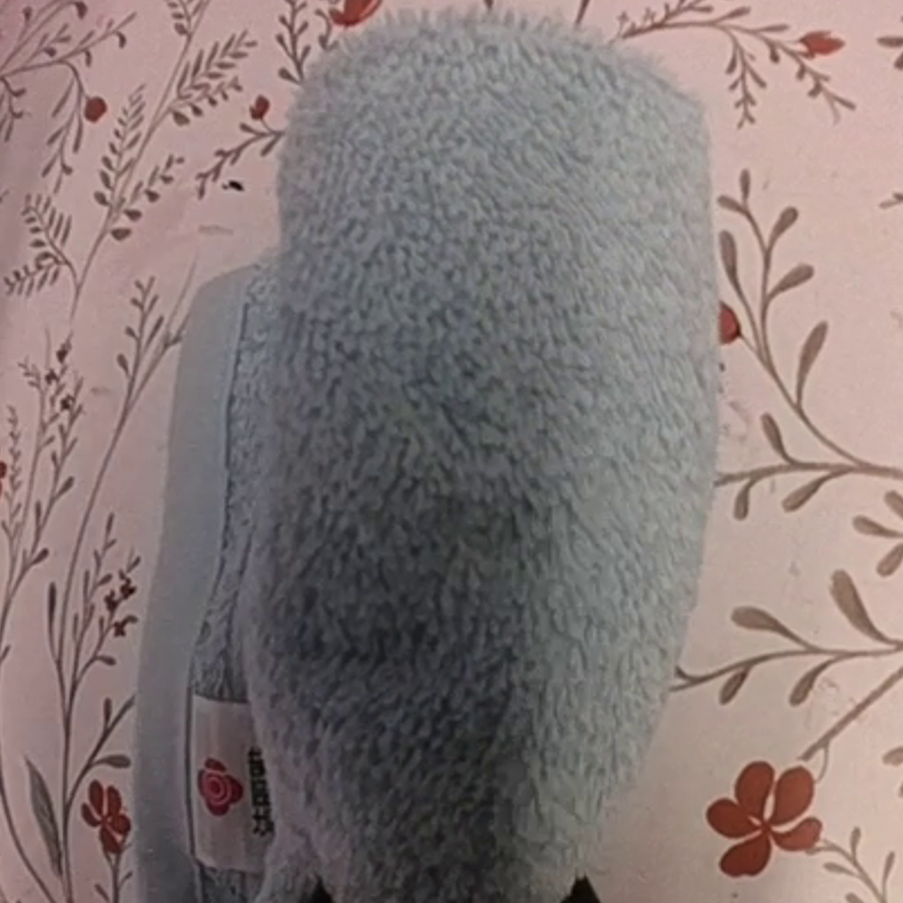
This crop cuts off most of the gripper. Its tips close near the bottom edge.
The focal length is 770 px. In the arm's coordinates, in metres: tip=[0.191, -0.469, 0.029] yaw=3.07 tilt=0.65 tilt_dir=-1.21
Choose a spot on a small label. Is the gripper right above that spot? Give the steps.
Small label: pixel (216, 789)
Spot straight below the gripper: (453, 883)
Gap right in the picture ~ -0.043 m
Gap up in the picture ~ 0.007 m
Picture right, in the arm's axes = (cos(yaw), sin(yaw)) = (cos(3.07), sin(3.07)) = (-0.997, 0.072)
Picture up, in the arm's axes = (-sin(yaw), cos(yaw)) = (-0.072, -0.997)
Move = gap right * picture right + gap up * picture up = -0.043 * (-0.997, 0.072) + 0.007 * (-0.072, -0.997) = (0.042, -0.010) m
New position = tip + move = (0.191, -0.469) + (0.042, -0.010) = (0.233, -0.479) m
Distance to move = sqrt(0.042**2 + (-0.010)**2) = 0.043 m
Lined up (within 0.02 m)? 0.043 >= 0.02, so no
